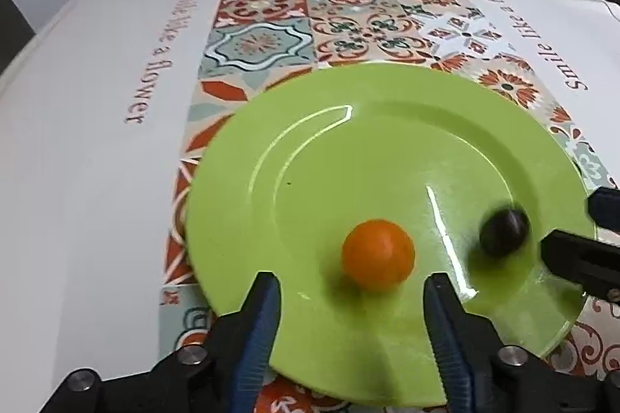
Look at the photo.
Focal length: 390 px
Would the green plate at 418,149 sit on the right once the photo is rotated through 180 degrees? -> no
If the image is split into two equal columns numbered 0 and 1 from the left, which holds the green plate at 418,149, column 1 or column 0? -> column 1
